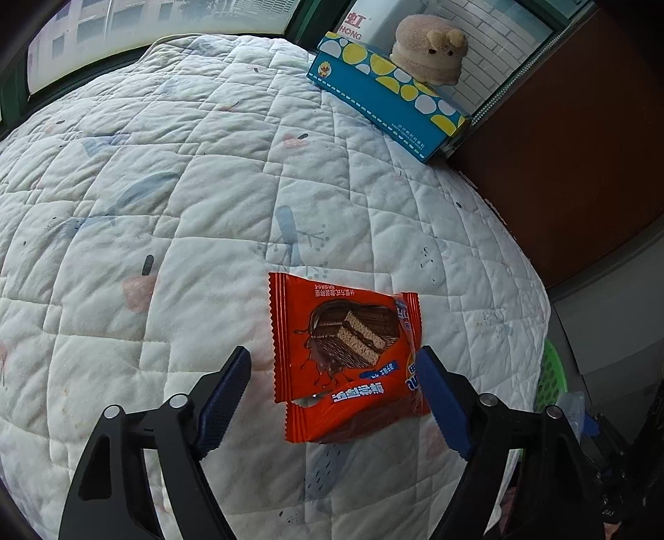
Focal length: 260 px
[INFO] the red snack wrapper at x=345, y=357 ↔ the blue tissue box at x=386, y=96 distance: 31 centimeters
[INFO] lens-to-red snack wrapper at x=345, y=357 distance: 12 centimeters
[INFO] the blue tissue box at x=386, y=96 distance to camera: 25 centimeters
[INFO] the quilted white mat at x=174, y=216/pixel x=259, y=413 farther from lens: the quilted white mat at x=174, y=216
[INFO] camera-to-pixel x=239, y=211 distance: 16 centimeters
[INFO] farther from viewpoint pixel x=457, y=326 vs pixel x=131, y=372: pixel x=457, y=326
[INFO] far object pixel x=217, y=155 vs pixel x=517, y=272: pixel x=517, y=272
